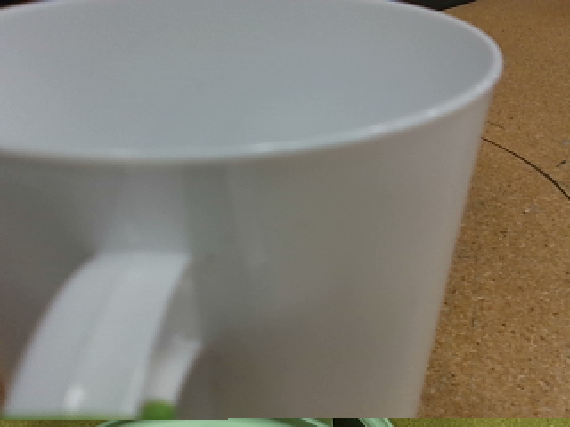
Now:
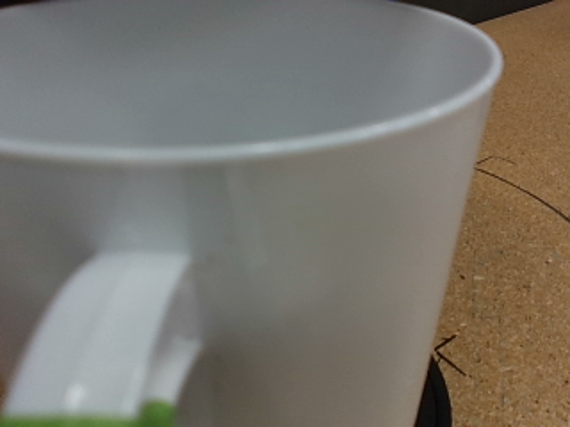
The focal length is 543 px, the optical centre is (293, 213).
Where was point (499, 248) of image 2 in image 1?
[481, 200]
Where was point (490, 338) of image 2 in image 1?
[466, 274]
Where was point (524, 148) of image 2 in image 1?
[513, 114]
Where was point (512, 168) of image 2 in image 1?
[500, 131]
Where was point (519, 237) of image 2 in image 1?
[500, 191]
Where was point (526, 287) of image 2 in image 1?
[502, 232]
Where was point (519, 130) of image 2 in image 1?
[509, 98]
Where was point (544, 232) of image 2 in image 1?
[524, 186]
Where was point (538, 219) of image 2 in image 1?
[520, 176]
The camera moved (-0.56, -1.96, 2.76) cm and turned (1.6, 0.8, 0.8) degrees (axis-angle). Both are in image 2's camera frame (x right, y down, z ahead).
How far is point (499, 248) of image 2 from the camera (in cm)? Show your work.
Match in image 1: (481, 200)
Lens distortion: small
Without the rotation = (481, 200) rotated by (-1.6, -0.8, -0.8) degrees = (472, 213)
Disparity in y = 213 - 248 = -35 px
Pixels from centre = 213 - 213 = 0 px
Depth = (focal length * move down - pixels from centre * move ahead) / disparity = (543 * (-1.96) - 0 * 2.76) / (-35) = (-1064.28 - 0) / (-35) = -1064.28 / (-35) = 30.4 cm
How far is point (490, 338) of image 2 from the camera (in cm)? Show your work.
Match in image 1: (466, 274)
Lens distortion: small
Without the rotation = (466, 274) rotated by (-1.6, -0.8, -0.8) degrees = (459, 287)
Disparity in y = 287 - 338 = -51 px
Pixels from centre = 287 - 213 = 74 px
Depth = (focal length * move down - pixels from centre * move ahead) / disparity = (543 * (-1.96) - 74 * 2.76) / (-51) = (-1064.28 - 204.24) / (-51) = -1268.52 / (-51) = 24.9 cm
